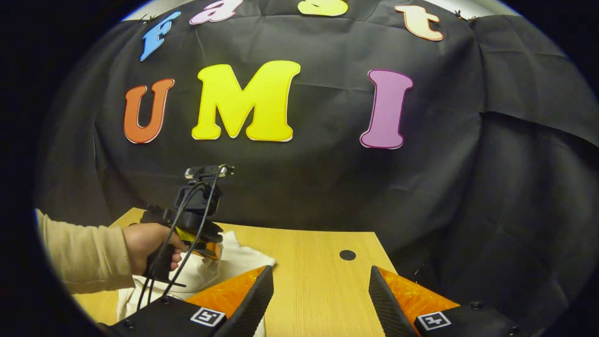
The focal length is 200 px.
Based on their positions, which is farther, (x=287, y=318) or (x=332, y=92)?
(x=332, y=92)

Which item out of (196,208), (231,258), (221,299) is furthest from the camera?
(231,258)

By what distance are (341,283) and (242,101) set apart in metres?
0.712

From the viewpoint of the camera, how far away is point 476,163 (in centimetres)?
56.9

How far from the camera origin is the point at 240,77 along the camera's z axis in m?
0.600

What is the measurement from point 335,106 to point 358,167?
252mm

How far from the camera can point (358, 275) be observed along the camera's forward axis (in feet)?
1.538

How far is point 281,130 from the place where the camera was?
2.096ft

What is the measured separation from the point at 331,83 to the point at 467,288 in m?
1.018

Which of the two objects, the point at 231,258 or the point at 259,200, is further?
the point at 259,200

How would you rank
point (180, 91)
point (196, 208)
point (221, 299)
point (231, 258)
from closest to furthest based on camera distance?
1. point (221, 299)
2. point (196, 208)
3. point (231, 258)
4. point (180, 91)

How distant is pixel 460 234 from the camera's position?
0.570m

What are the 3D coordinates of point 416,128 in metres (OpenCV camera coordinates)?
(0.420, -0.181, 0.610)

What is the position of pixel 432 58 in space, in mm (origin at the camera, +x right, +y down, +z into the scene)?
(502, -536, 530)

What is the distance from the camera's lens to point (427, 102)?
1.899ft

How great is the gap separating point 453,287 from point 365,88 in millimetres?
976

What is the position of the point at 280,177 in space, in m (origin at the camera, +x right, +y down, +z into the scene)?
(-0.067, 0.035, 0.681)

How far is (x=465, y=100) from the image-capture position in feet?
1.794

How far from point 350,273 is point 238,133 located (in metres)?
0.623

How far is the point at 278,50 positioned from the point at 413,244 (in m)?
1.080

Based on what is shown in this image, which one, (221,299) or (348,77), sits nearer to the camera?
(221,299)

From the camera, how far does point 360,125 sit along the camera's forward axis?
0.624 m

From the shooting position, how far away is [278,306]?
1.170ft
